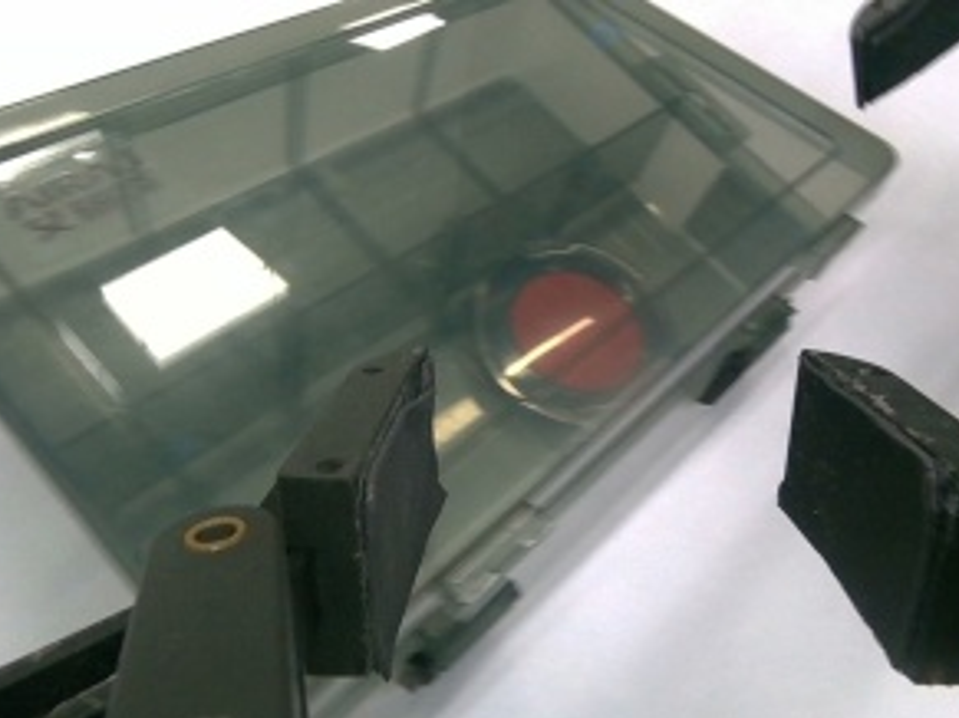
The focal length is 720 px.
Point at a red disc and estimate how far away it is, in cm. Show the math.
Location: (578, 331)
Opposite edges: (512, 331), (640, 331)
Apparent size = 640 - 512 = 128 px
True size ≈ 4.0 cm
Depth = focal length × true size / apparent size = 720 × 4.0 / 128 = 22.5 cm
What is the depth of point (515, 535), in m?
0.145
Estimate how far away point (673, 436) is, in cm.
21.4
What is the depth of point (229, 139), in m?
0.192
